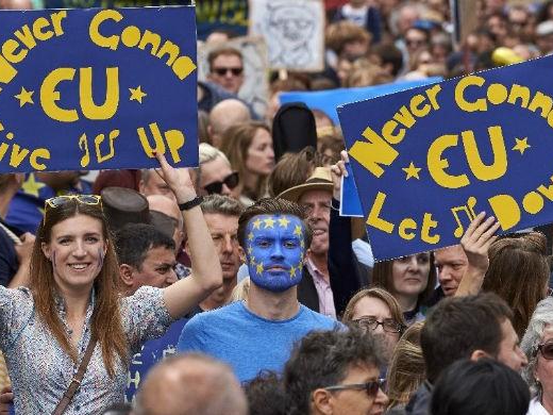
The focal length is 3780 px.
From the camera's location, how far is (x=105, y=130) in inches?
633

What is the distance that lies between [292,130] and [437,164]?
23.6ft

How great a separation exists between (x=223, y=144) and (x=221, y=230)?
18.5ft

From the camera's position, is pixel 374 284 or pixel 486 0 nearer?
pixel 374 284

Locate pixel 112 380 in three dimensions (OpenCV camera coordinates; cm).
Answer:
(-63, 66, 1445)

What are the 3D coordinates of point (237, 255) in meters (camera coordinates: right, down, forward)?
(-0.19, 0.24, 18.67)

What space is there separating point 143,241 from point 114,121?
156 cm

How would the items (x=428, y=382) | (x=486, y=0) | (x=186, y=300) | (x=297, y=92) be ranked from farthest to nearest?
(x=486, y=0) > (x=297, y=92) > (x=186, y=300) > (x=428, y=382)

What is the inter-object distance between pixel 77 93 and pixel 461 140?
1.83 m

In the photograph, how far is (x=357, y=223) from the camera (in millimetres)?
20985

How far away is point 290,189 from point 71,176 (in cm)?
355

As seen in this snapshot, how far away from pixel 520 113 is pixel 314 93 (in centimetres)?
1210

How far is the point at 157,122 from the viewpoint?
52.8ft

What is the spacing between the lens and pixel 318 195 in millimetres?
19235

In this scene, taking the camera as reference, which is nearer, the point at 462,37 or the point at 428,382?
the point at 428,382

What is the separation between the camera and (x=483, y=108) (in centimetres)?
1699

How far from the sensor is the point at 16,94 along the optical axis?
1603cm

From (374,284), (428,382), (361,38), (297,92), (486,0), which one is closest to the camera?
(428,382)

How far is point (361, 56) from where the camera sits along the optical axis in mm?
37626

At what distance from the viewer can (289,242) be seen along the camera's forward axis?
51.6 feet

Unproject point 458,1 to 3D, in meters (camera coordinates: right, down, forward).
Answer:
(1.91, -2.15, 39.57)

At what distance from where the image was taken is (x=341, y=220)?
18.4 metres
